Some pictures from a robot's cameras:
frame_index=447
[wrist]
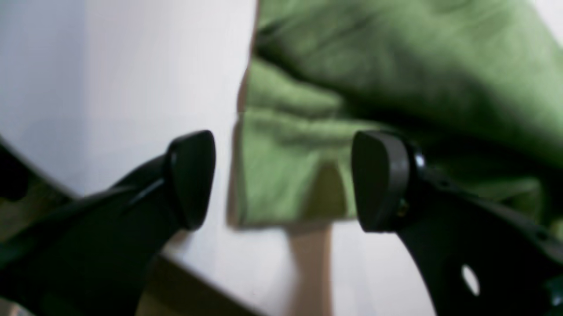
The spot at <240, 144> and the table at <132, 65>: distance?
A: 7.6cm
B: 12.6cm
A
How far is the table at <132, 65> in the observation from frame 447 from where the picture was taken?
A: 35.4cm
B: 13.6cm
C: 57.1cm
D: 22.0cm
B
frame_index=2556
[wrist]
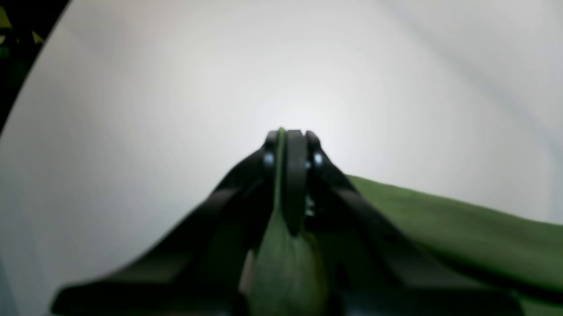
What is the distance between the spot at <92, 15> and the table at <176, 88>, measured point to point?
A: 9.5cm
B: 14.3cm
B
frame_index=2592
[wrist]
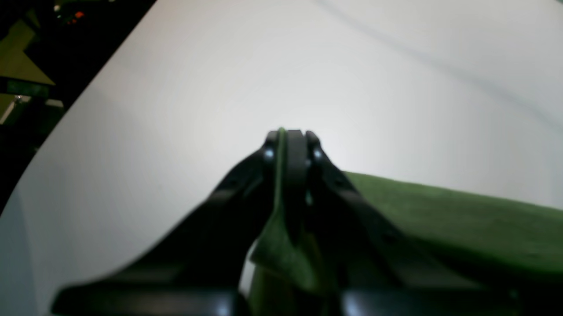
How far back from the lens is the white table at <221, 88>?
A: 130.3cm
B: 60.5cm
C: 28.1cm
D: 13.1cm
C
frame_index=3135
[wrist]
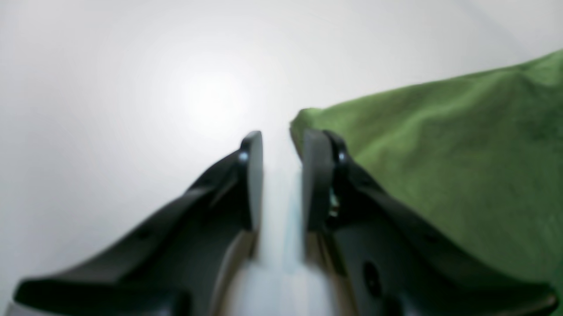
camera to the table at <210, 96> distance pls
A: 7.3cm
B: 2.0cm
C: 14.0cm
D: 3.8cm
C
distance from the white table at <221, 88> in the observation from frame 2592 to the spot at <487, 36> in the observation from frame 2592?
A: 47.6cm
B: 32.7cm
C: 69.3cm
B
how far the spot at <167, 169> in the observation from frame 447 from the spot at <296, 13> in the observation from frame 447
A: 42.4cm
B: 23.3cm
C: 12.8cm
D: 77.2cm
C
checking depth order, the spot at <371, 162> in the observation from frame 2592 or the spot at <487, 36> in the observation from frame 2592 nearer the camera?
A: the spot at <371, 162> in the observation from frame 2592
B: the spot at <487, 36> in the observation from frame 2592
A
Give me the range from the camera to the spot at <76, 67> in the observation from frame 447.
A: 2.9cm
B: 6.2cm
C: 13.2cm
C
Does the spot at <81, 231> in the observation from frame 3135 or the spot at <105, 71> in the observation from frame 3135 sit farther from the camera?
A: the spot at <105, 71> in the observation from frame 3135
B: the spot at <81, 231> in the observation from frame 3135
A
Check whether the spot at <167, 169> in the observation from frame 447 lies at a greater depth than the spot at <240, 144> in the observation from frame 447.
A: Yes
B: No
B
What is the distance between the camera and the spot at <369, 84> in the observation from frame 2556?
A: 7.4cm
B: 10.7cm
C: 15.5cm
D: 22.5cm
D
